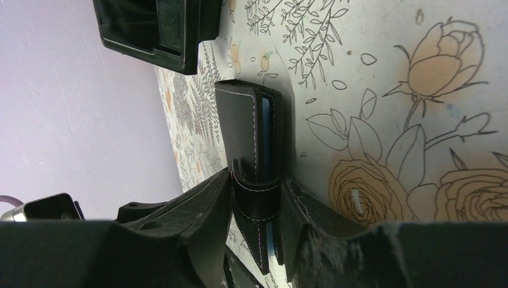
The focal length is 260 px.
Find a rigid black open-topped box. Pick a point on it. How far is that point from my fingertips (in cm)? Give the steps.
Where the fingertips would meet: at (255, 178), depth ≈ 14.9 cm
Rigid black open-topped box: at (150, 29), depth ≈ 18.6 cm
Ahead = object depth − fingertip depth = 18.6 − 14.9 = 3.7 cm
Right of the fingertips ≈ -7.6 cm
Down from the fingertips ≈ -10.3 cm
Total distance = √(ahead² + right² + down²) = √(3.7² + (-7.6)² + (-10.3)²) = 13.3 cm
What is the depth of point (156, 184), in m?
0.684
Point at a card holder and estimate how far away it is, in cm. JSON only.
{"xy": [249, 102], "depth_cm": 12.4}
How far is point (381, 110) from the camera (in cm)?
8.2
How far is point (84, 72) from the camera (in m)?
0.613
